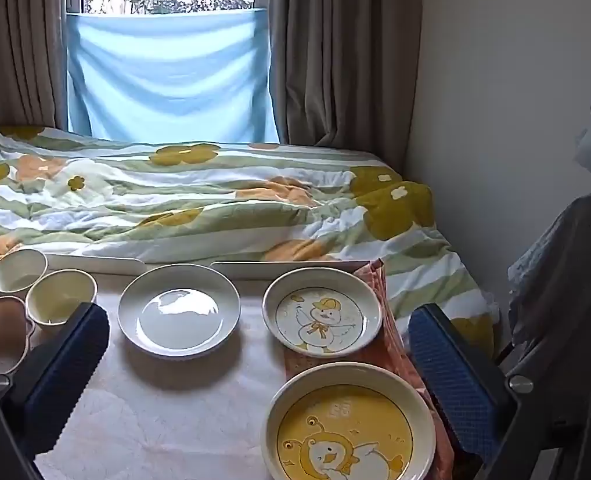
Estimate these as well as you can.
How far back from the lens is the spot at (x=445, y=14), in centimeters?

104.0

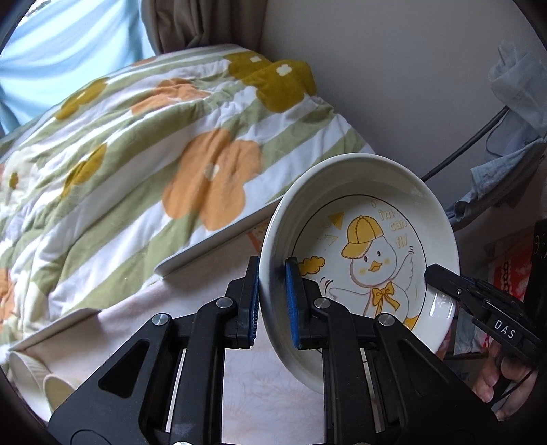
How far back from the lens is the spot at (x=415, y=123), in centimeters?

54.5

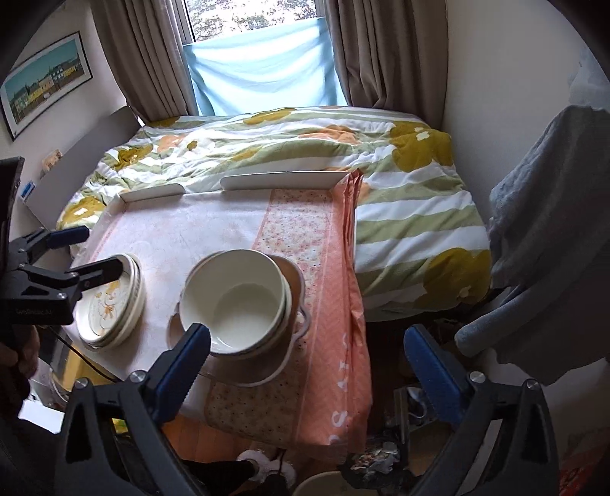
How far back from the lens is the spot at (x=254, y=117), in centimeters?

106.9

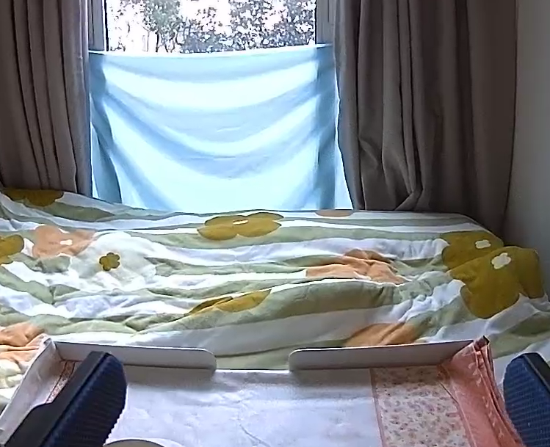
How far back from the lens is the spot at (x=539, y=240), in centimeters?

126.5

